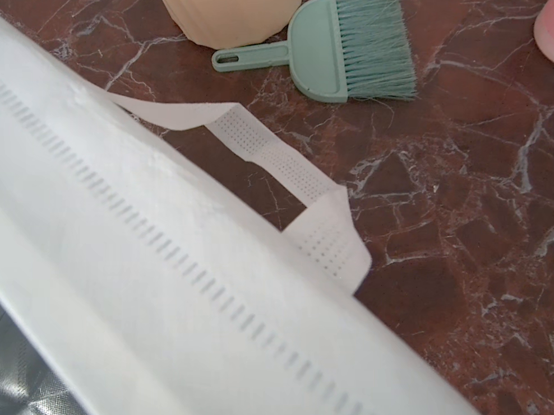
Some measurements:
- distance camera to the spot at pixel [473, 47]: 15.8 inches
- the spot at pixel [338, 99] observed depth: 14.9 inches
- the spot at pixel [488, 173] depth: 14.0 inches
